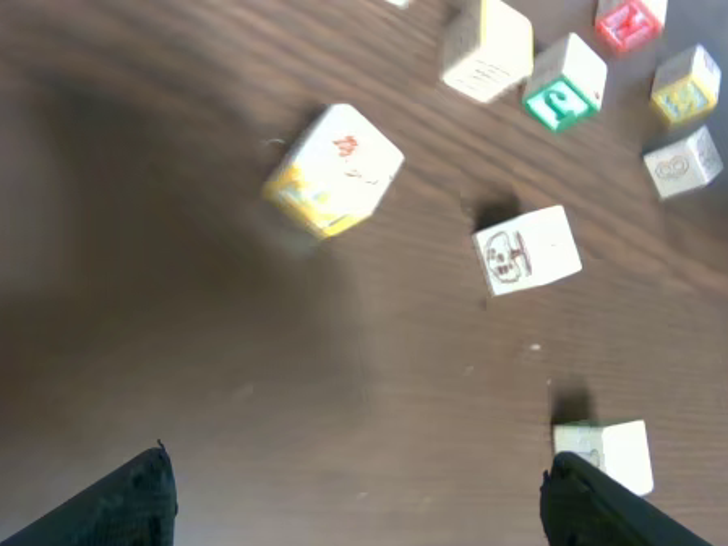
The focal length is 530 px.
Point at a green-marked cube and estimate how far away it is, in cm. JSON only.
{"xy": [568, 81], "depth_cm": 26.7}
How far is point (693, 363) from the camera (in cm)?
33.3
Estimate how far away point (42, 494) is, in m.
0.144
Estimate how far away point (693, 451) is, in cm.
31.4
